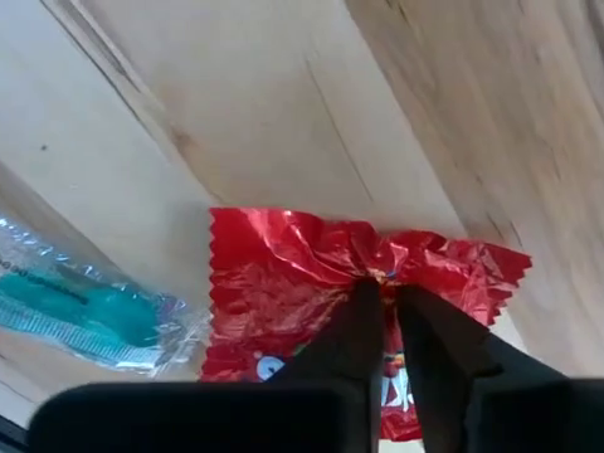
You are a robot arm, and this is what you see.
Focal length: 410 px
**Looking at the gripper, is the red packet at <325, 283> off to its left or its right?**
left

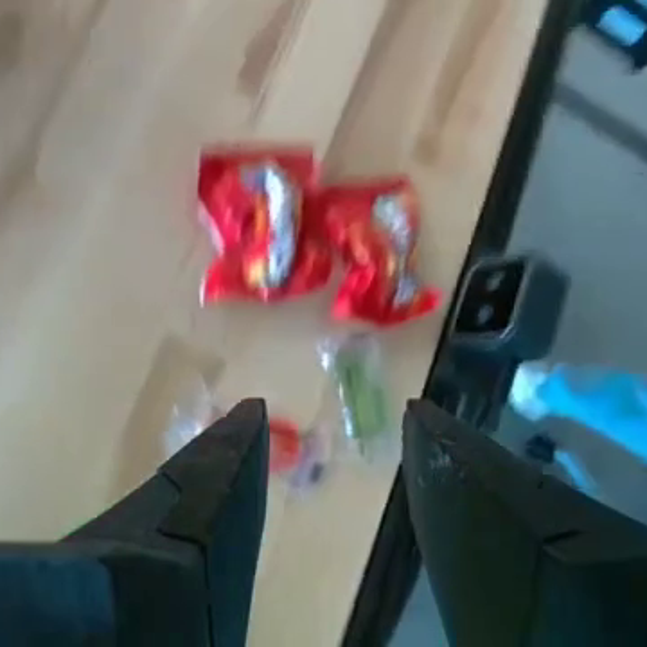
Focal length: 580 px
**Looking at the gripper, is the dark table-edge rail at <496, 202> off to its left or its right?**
right

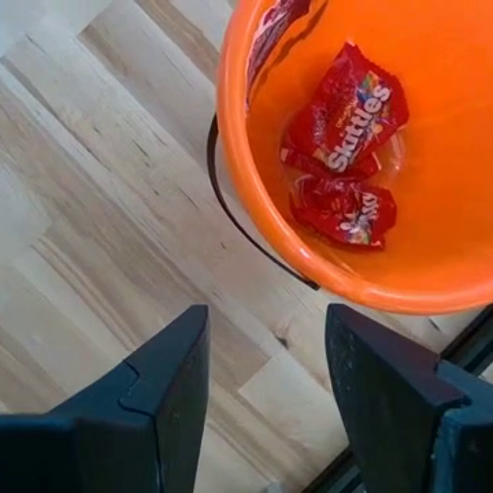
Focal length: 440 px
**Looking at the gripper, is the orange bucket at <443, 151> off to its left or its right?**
right

